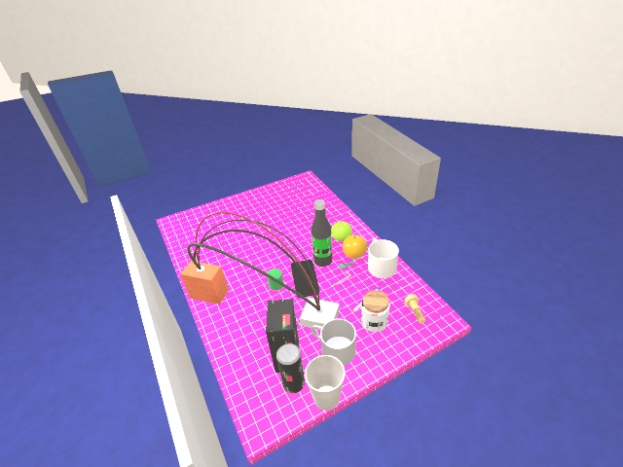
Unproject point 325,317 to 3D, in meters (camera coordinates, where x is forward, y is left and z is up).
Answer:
(1.054, -0.039, -0.227)

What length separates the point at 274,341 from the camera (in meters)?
0.90

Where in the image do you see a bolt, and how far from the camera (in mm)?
(413, 304), 1075 mm

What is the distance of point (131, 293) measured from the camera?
2092 mm

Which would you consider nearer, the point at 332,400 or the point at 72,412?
the point at 332,400

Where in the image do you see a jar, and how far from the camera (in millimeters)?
[375,310], 988 millimeters

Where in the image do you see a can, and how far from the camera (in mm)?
[290, 368], 861 mm

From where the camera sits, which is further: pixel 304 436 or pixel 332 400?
pixel 304 436

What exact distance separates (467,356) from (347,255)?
33.18 inches

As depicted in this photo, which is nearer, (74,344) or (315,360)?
(315,360)

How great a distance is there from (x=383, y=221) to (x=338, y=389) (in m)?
1.66

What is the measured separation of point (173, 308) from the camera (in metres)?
1.99

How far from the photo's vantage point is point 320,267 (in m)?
1.25

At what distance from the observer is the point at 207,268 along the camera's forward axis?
1129 millimetres

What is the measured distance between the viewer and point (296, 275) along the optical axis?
121.6 cm

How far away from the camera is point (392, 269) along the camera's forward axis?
1180 millimetres

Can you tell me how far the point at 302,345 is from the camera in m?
1.03

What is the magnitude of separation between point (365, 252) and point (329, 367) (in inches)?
17.61

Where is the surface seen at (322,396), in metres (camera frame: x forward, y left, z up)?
(0.836, -0.025, -0.348)

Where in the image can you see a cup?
[325,378]

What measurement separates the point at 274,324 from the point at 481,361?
1.16 m
